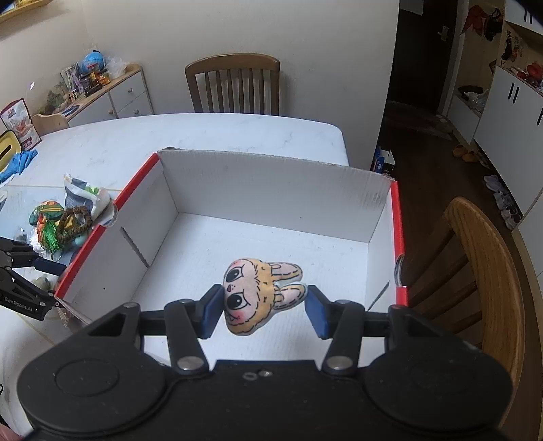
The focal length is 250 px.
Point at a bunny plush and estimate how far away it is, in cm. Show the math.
Position in the image: (253, 288)
Edge pixels: (262, 260), (267, 323)
Apparent size = sqrt((267 - 262)**2 + (323 - 260)**2) = 63 px
Actual size ~ 3.6 cm
Depth = focal length * actual size / apparent size = 250 * 3.6 / 63 = 14.3 cm
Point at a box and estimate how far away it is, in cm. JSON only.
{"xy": [265, 183], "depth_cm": 28.5}
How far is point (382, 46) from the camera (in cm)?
82.3
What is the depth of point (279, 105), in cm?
118.4
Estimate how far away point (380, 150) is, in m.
1.33
